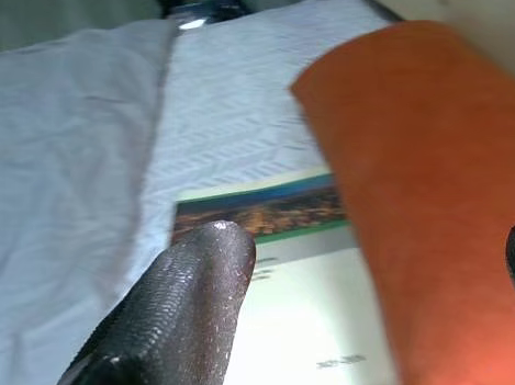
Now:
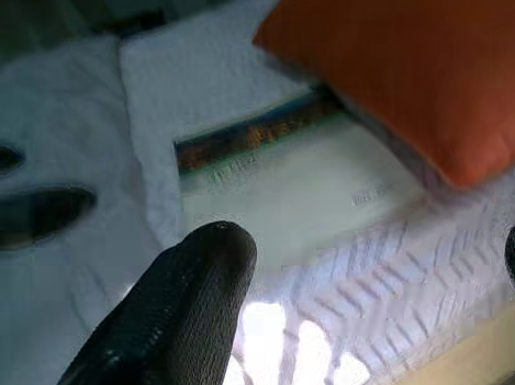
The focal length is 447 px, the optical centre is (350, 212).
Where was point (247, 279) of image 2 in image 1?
on the gripper
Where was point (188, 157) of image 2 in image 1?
[183, 225]
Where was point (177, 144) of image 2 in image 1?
[181, 202]
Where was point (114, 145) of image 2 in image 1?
[119, 192]
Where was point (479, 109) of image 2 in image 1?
[466, 343]
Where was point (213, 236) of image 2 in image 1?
on the gripper
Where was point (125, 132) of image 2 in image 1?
[139, 168]
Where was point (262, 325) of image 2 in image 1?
out of view
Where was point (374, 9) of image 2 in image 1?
[403, 133]
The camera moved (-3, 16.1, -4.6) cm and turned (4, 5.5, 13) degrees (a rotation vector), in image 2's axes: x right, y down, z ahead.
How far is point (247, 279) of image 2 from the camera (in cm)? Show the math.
Same point in image 1: it moves with the camera, so can't triangulate
Depth: about 10.1 cm
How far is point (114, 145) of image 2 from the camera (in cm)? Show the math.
Same point in image 1: (119, 192)
Lens distortion: small
With the camera's turn undone = (119, 192) rotated by (-4, -5.5, -13) degrees = (66, 283)
Parallax in y = 283 - 145 = 138 px
Pixels from centre = 283 - 212 = 71 px
Depth = (focal length * move down - pixels from centre * move ahead) / parallax = (447 * 16.1 - 71 * (-4.6)) / 138 = (7196.7 - (-326.6)) / 138 = 7523.3 / 138 = 54.5 cm
